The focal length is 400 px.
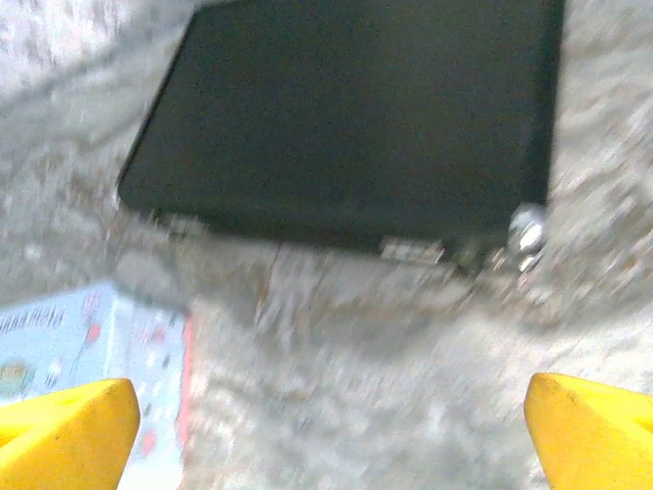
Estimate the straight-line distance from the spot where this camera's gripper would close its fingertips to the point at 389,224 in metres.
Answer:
0.126

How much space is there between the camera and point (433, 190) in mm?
200

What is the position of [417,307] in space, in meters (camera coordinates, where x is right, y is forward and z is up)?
(0.056, 0.247, -0.039)

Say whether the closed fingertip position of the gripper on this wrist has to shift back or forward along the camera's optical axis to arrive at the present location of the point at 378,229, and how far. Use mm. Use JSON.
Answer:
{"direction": "forward", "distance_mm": 117}

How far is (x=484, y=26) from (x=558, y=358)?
188 mm

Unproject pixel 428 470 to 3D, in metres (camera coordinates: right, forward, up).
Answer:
(0.054, 0.213, -0.121)

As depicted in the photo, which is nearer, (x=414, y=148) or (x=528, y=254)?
(x=528, y=254)

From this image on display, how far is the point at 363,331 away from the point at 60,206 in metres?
0.377

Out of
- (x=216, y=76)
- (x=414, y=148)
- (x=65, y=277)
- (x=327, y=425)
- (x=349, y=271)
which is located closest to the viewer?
(x=414, y=148)

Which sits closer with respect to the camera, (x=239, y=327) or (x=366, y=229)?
(x=366, y=229)

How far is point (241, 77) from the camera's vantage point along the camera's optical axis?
11.43 inches

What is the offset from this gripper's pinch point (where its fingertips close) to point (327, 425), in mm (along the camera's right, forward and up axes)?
(-2, 148, -74)

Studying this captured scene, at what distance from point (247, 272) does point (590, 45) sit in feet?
0.944

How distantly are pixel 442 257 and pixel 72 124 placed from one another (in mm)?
492

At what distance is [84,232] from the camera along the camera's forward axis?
1.317 ft

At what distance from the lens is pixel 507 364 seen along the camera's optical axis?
0.217 m

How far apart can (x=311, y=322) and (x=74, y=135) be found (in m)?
0.406

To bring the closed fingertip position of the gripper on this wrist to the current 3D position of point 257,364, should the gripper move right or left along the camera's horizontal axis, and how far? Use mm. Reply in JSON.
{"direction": "left", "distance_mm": 49}

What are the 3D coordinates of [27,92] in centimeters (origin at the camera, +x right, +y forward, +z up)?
(-43.1, 56.5, 21.9)

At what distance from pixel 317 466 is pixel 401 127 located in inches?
7.98

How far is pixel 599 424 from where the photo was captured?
0.070 meters

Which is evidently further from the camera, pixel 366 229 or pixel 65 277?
pixel 65 277

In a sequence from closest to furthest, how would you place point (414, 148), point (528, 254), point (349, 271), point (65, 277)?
point (528, 254), point (414, 148), point (349, 271), point (65, 277)

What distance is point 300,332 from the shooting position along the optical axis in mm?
271

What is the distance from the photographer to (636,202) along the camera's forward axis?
0.221 m

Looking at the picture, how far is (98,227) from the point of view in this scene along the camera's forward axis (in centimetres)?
39.5

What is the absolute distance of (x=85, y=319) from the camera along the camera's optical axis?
0.246 metres
